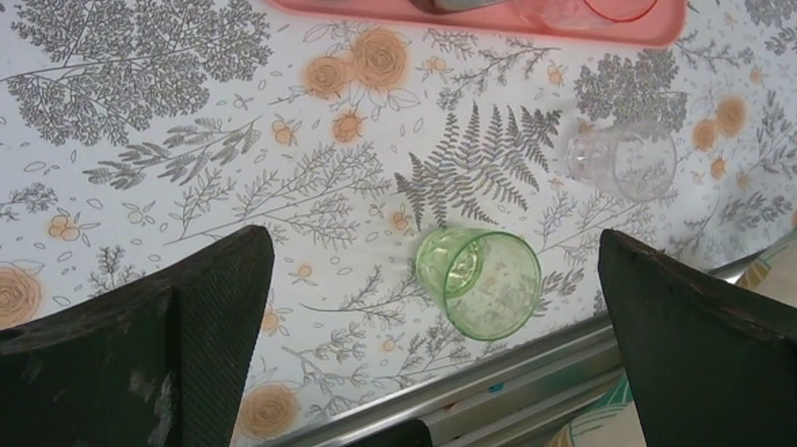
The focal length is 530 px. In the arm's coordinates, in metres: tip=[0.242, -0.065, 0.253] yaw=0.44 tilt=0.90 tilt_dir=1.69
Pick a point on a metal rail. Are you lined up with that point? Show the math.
Metal rail: at (515, 401)
Going straight down, the gripper lands at: (309, 188)
Offset right in the picture ≈ 0.175 m
Offset up in the picture ≈ -0.190 m
Picture right, in the arm's axes = (cos(yaw), sin(yaw)) = (cos(0.44), sin(0.44)) = (0.905, 0.426)
Picture up, in the arm's axes = (-sin(yaw), cos(yaw)) = (-0.426, 0.905)
Move = offset right × picture right + offset up × picture up = 0.175 × (0.905, 0.426) + (-0.190) × (-0.426, 0.905) = (0.239, -0.097) m
Goal = tip + move = (0.242, -0.065) + (0.239, -0.097) = (0.481, -0.162) m
Distance to move = √(0.239² + (-0.097)²) = 0.258 m
Lined up (within 0.02 m)? 0.258 ≥ 0.02, so no
